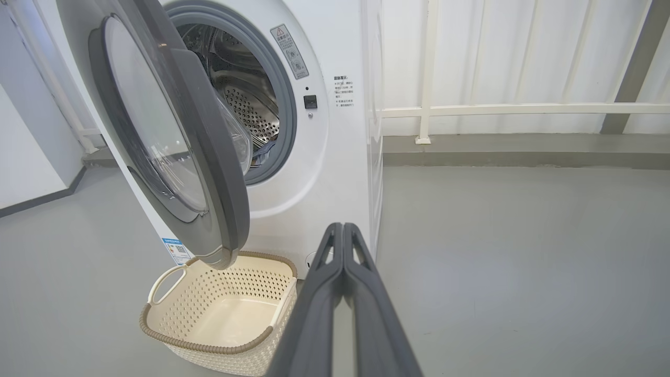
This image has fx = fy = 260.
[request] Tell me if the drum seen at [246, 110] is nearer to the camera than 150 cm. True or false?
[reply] true
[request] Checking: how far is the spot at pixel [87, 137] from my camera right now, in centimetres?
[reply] around 144.0 cm
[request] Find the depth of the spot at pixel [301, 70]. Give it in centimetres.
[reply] around 40.2 cm
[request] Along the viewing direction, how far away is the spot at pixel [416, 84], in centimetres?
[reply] around 112.4 cm
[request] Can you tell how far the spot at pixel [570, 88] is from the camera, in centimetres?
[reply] around 100.7 cm
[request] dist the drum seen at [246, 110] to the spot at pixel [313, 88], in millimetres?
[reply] around 434 mm
